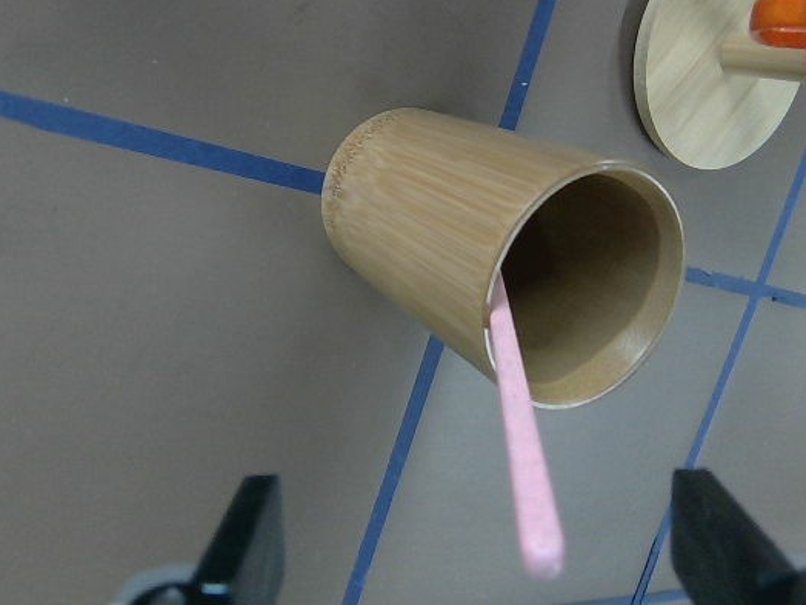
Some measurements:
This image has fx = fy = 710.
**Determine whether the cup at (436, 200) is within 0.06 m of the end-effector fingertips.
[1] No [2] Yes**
[1] No

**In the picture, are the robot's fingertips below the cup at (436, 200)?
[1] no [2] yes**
[2] yes

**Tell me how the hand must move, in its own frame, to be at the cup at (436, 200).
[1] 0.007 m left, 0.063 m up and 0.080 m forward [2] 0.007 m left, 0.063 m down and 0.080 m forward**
[1] 0.007 m left, 0.063 m up and 0.080 m forward

